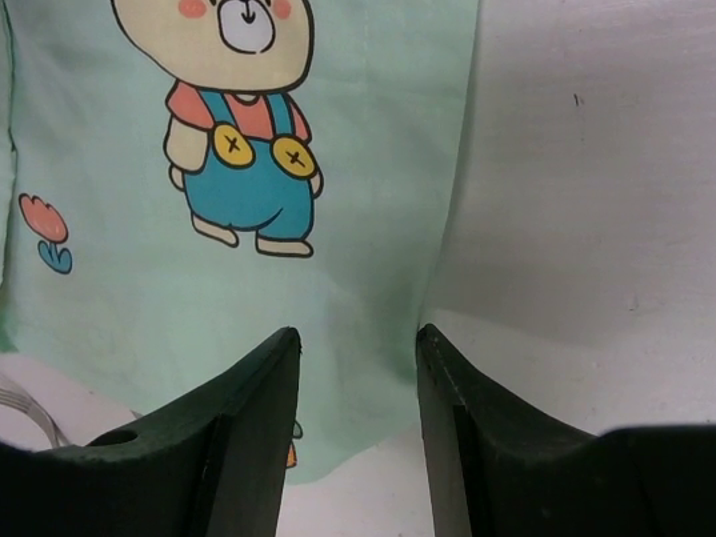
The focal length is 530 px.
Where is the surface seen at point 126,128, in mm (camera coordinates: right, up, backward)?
(-80, 48, -183)

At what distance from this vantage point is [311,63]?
13.7 centimetres

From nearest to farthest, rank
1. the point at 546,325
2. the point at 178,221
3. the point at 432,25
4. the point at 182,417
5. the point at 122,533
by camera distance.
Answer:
1. the point at 122,533
2. the point at 182,417
3. the point at 432,25
4. the point at 546,325
5. the point at 178,221

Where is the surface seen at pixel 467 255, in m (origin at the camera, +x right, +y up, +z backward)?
(0.030, 0.004, -0.141)

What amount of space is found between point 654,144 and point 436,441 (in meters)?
0.076

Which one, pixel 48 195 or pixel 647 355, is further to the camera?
pixel 48 195

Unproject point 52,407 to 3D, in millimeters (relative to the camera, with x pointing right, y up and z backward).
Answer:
(-196, -89, -342)

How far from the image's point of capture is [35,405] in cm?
35.4

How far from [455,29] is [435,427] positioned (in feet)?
0.280

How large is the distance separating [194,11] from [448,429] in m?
0.132

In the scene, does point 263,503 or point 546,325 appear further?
point 546,325

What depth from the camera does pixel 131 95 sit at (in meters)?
0.175

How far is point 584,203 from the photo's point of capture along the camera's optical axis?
12.0 cm

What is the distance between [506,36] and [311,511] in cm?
21.7

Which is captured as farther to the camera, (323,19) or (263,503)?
(323,19)

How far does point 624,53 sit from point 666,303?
58 mm

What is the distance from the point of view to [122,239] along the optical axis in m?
0.216

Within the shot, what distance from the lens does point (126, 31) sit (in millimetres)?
163

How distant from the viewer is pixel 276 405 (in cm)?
11.1

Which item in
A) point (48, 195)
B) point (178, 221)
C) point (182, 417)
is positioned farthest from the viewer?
point (48, 195)

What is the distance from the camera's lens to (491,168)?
0.127 metres

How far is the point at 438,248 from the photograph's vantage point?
0.476 feet
